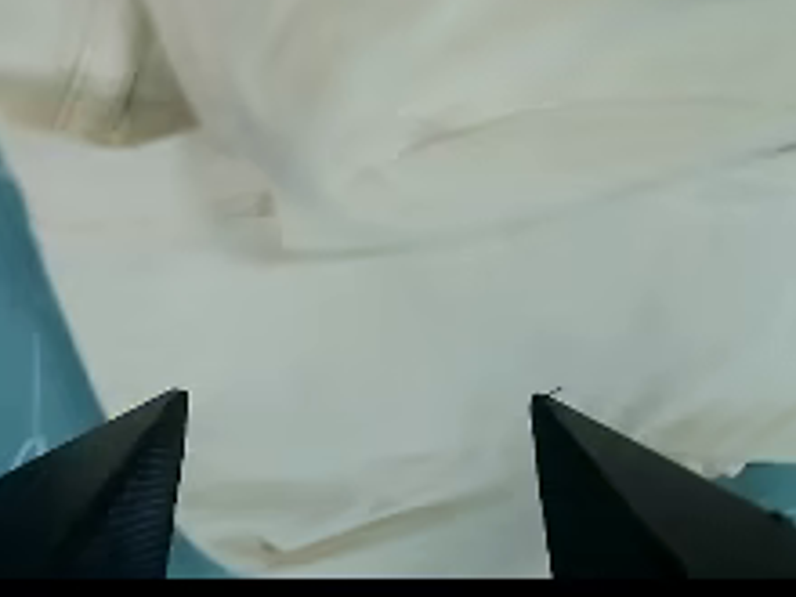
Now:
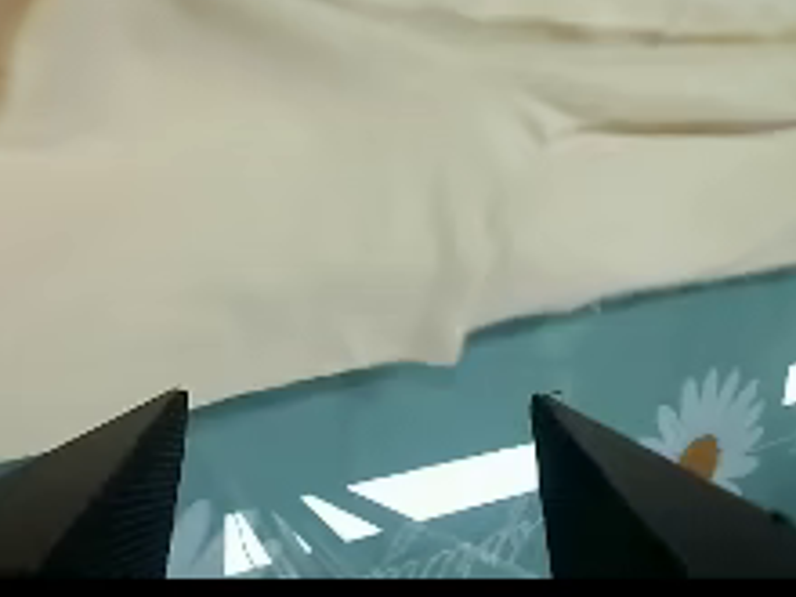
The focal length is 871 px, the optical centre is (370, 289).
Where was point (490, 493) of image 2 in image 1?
out of view
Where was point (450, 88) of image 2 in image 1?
out of view
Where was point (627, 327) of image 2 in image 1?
out of view
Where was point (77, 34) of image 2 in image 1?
out of view
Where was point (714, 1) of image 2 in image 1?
out of view
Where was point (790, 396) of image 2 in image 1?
out of view
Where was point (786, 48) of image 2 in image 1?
out of view
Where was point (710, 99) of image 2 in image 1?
out of view
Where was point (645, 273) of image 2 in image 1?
out of view
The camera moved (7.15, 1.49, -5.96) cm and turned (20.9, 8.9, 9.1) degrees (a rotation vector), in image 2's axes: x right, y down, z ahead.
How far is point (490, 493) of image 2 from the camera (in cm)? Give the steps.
In image 1: out of view, so can't triangulate
Depth ≈ 39.9 cm
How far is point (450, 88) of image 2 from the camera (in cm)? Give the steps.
In image 1: out of view, so can't triangulate
Depth ≈ 32.9 cm
